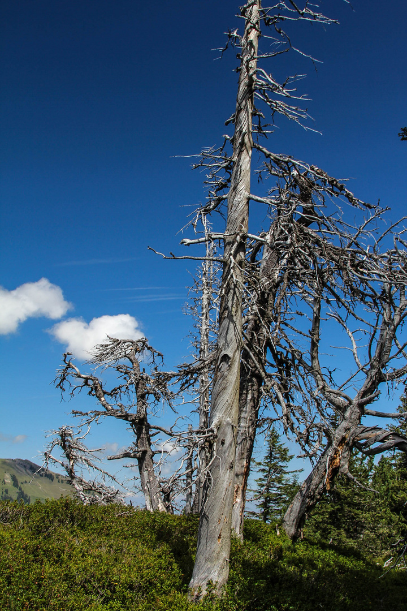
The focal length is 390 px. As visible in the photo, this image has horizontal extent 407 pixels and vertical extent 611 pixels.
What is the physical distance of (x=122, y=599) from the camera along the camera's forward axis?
16.3ft

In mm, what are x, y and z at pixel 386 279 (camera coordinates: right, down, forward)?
(3222, -452, 6770)

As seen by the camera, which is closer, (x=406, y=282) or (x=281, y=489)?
(x=406, y=282)

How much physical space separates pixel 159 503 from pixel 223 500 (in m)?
7.60

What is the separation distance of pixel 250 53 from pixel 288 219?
3019 millimetres

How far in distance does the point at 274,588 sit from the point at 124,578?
7.10ft

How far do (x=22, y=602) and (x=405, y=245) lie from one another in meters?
8.77

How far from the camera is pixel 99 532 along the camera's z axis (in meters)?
7.31

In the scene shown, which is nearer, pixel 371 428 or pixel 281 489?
pixel 371 428

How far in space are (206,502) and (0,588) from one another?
266 centimetres

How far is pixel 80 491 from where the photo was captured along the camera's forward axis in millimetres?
12367

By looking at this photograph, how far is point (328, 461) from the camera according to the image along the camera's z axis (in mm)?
8664

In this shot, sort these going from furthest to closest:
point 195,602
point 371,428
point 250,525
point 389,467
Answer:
1. point 389,467
2. point 250,525
3. point 371,428
4. point 195,602

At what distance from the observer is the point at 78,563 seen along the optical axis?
5.42 meters

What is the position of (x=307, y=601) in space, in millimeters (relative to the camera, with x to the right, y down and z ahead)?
(1460, 4166, 5426)

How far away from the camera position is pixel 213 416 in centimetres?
561

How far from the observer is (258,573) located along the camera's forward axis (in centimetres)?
592

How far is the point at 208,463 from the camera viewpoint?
5508 mm

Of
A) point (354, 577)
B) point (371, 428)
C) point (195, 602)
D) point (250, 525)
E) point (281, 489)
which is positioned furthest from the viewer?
point (281, 489)

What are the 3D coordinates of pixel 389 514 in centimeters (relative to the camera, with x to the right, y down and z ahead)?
(939, 1056, 1948)

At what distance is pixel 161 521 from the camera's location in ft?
27.9

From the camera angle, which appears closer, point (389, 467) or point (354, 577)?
point (354, 577)

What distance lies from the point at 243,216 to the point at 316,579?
6.08 m
